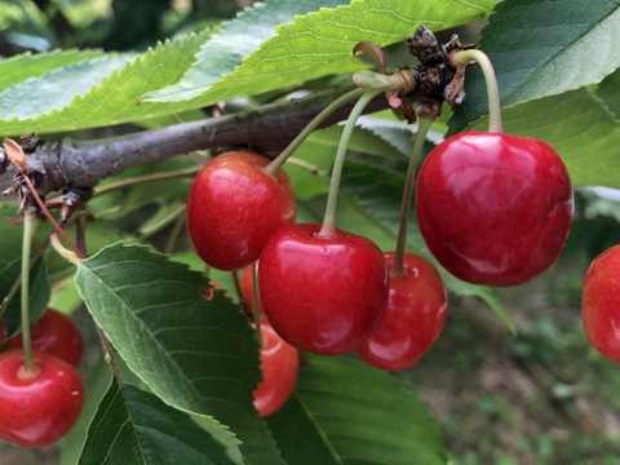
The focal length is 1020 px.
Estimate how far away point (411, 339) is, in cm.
18.6
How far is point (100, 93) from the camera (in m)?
0.19
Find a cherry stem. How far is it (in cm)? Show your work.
Pixel: (26, 252)
Edges: (27, 209), (27, 376)
Span in pixels = 376 - 209 = 167 px
Real span ≈ 3.3 cm
Distance = focal length · real span / span in pixels = 1020 · 3.3 / 167 = 20.2 cm
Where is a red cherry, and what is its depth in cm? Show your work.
Pixel: (494, 207)
Edges: (423, 164), (561, 248)
Span in pixels = √((561 - 423)² + (248 - 164)²) = 162 px
Real span ≈ 2.4 cm
Distance = focal length · real span / span in pixels = 1020 · 2.4 / 162 = 15.1 cm
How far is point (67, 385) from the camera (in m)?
0.20
